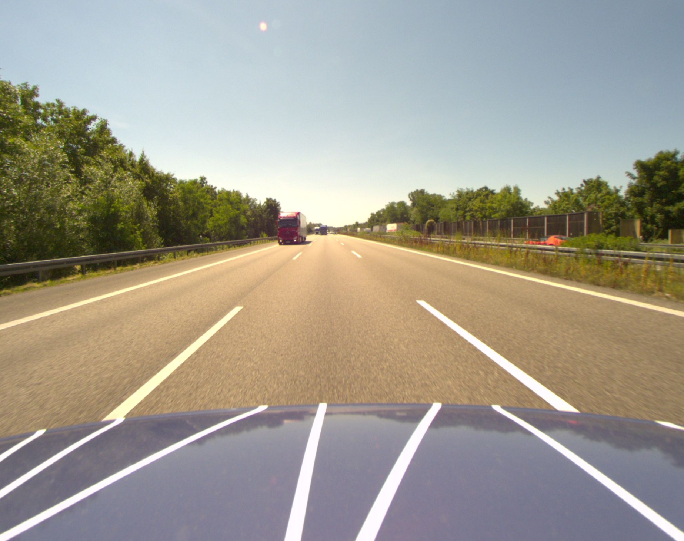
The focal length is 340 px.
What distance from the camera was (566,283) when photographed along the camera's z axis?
10110mm

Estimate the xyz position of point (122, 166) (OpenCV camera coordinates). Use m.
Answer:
(-17.31, -8.13, 24.72)

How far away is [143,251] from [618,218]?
146 feet

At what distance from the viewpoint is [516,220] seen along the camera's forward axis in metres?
52.2

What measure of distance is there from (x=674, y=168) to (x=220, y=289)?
1637 inches

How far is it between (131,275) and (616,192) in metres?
54.8

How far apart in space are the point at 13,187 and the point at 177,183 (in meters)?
19.3

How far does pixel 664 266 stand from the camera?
890 cm

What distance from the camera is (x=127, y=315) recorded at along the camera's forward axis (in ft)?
22.5

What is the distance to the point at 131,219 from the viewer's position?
1866 cm

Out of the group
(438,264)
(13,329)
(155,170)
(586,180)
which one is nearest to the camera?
(13,329)

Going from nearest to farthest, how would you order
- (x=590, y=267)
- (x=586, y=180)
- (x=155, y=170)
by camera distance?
(x=590, y=267), (x=155, y=170), (x=586, y=180)

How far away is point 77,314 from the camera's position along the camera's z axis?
23.2 ft

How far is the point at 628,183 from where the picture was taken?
36.1m

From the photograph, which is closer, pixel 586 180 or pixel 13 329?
pixel 13 329

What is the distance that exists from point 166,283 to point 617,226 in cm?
4332

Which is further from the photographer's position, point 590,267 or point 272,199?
point 272,199

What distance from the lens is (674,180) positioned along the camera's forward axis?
3217 cm

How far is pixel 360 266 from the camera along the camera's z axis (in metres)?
15.0

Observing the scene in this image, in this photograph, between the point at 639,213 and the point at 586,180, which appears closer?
the point at 639,213

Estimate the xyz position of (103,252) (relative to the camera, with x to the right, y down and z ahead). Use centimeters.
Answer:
(-1227, -94, 1650)

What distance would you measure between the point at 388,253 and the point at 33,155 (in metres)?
19.2

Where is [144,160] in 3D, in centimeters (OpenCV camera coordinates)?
(-1570, -869, 2494)
